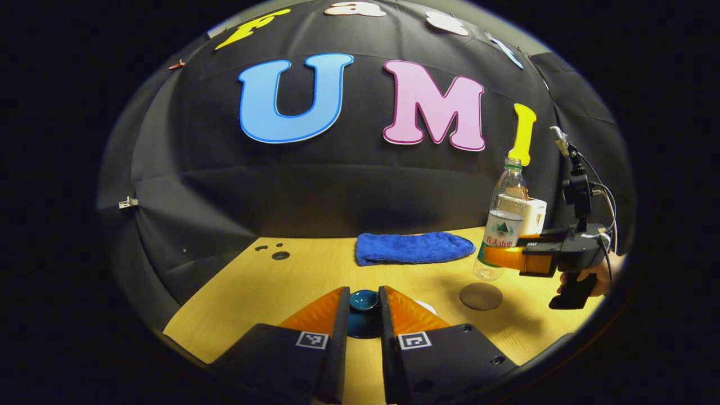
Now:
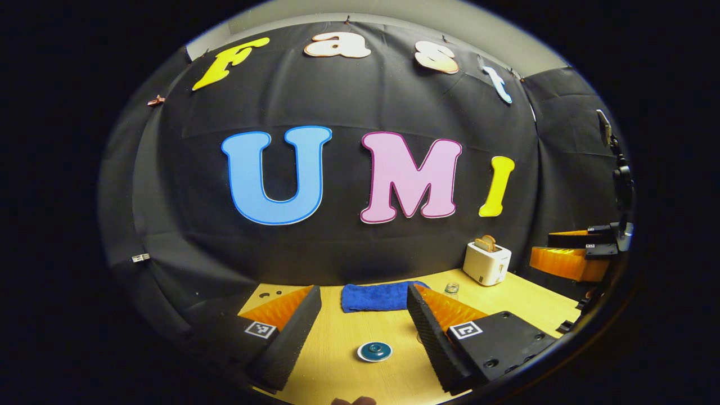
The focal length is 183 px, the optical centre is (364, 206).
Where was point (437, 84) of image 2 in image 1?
[451, 40]
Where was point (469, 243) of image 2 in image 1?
[500, 193]
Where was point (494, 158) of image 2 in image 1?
[516, 105]
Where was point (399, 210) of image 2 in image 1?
[426, 133]
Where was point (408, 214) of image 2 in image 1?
[436, 139]
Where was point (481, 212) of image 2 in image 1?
[511, 157]
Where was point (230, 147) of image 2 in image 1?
[247, 75]
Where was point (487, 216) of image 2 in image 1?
[517, 164]
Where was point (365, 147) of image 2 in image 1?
[387, 71]
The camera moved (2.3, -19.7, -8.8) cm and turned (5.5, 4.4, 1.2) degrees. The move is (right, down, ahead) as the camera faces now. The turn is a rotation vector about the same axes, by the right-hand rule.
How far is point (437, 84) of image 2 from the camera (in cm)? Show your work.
In image 1: (451, 40)
Lens distortion: too large to triangulate
Depth ≈ 48.0 cm
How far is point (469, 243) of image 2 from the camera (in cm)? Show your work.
In image 1: (500, 193)
Lens distortion: too large to triangulate
Depth ≈ 69.2 cm
